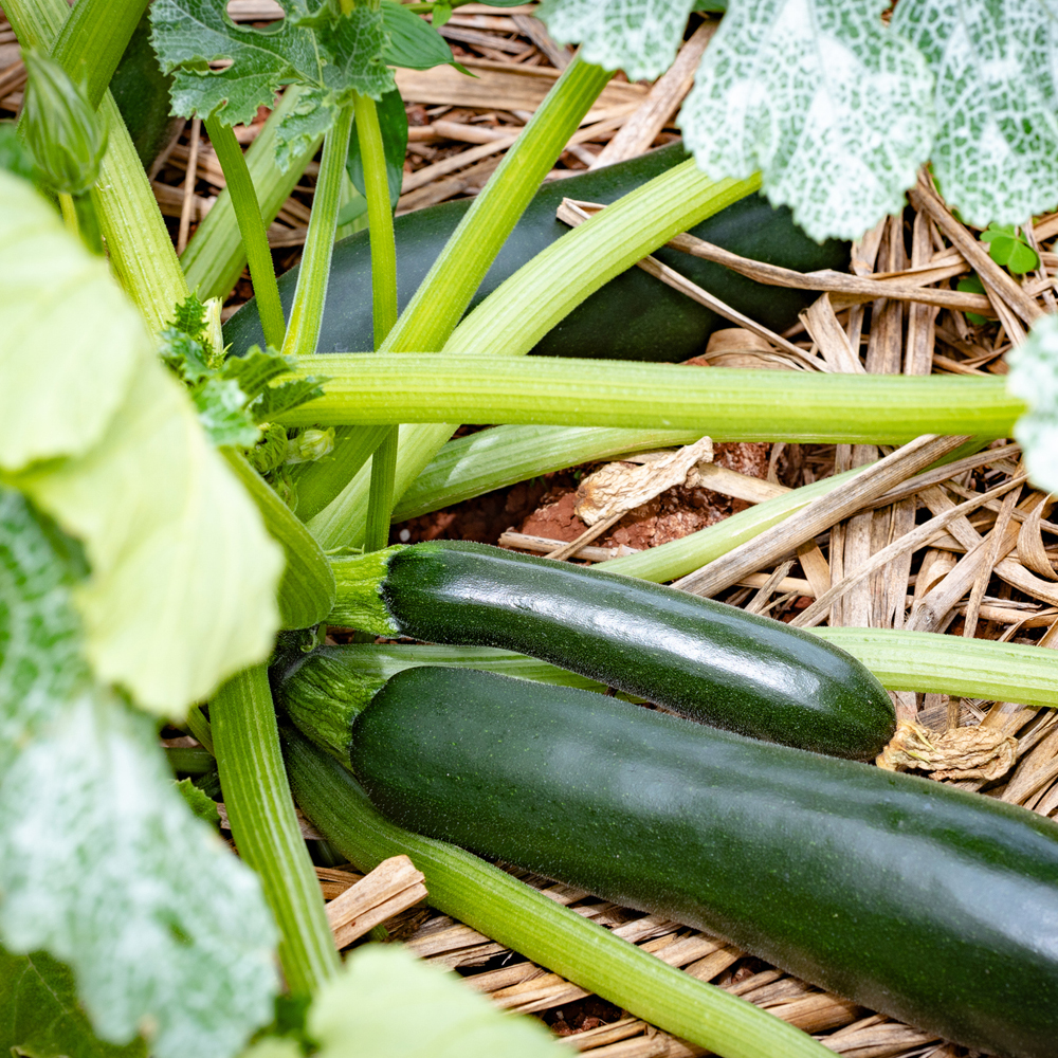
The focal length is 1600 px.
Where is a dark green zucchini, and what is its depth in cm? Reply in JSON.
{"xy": [614, 305], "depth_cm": 76.4}
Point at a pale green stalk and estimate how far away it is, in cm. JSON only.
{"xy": [652, 400], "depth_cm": 52.0}
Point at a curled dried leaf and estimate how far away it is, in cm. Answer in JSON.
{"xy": [949, 751], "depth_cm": 64.1}
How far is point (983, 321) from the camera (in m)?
0.78
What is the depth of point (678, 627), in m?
0.61
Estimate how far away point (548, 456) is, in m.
0.74
